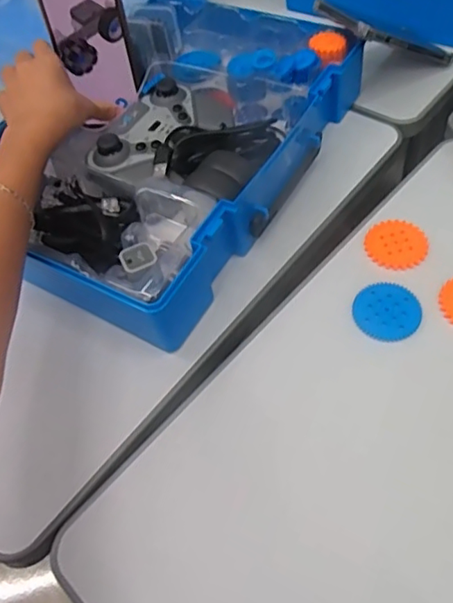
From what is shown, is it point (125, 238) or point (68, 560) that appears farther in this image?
point (125, 238)

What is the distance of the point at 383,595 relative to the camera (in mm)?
332

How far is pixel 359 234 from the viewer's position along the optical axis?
469 mm

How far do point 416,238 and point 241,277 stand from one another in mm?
150

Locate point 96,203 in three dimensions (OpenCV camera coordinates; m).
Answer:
(-0.105, -0.080, 0.449)

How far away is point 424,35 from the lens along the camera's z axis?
62.2cm

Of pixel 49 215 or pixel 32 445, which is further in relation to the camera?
pixel 49 215

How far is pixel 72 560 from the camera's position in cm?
36.6

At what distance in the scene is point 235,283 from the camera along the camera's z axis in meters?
0.46

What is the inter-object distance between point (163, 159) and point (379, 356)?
0.817 ft

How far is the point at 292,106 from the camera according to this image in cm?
52.8

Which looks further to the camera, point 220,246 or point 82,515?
point 220,246

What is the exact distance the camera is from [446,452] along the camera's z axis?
36.1 cm

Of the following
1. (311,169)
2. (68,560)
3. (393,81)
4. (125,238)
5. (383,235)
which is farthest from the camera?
(393,81)

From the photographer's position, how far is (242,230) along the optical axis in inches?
17.71

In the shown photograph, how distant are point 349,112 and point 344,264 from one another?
203mm

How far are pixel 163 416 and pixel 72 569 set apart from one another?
108 mm

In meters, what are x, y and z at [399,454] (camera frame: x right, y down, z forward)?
(0.112, 0.099, 0.365)

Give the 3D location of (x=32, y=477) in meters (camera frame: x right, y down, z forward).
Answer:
(-0.136, 0.123, 0.404)

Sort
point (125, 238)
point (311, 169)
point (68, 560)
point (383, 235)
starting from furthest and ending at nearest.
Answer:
point (311, 169)
point (383, 235)
point (125, 238)
point (68, 560)

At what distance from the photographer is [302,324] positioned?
0.43 metres

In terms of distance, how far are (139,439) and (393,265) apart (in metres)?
0.24

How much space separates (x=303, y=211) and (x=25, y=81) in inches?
10.64
